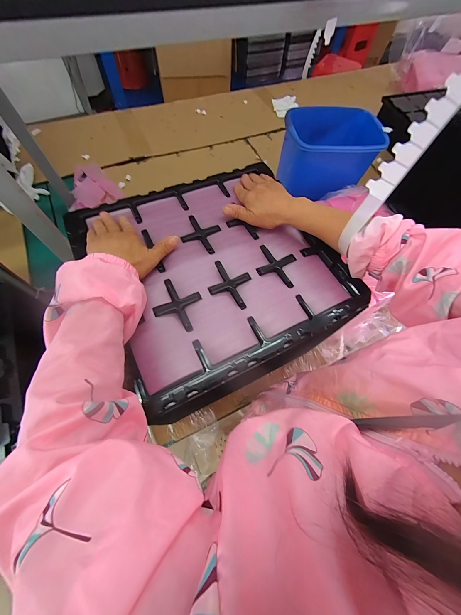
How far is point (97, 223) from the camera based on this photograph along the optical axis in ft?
1.203

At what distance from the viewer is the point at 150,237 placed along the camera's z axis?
1.277ft

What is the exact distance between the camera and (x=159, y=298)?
0.329 m

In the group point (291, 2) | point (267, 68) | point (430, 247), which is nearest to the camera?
point (430, 247)

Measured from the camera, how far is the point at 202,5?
0.968 feet

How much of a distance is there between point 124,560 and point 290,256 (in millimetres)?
364

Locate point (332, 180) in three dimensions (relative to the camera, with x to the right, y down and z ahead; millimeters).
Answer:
(293, -366, 678)

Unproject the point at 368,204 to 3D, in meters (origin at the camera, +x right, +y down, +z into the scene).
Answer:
(0.178, -0.133, 0.305)

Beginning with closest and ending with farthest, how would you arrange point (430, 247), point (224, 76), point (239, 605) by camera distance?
point (239, 605) < point (430, 247) < point (224, 76)

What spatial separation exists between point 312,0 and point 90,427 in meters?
0.591

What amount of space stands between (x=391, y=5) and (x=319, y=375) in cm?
62.8

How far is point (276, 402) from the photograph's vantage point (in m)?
0.402

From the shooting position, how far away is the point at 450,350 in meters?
0.215

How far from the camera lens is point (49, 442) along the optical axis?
163 mm

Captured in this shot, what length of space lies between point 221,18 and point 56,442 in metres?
0.513

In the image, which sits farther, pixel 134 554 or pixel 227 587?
pixel 134 554

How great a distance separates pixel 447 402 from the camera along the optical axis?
0.167 metres

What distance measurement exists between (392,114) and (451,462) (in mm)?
1194

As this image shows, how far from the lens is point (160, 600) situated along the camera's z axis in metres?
0.100

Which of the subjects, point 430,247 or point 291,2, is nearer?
point 430,247

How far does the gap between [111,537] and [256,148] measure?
3.577 feet

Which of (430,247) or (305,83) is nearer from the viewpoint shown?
(430,247)

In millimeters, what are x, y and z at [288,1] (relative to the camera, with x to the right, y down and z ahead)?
(80, -425, 327)
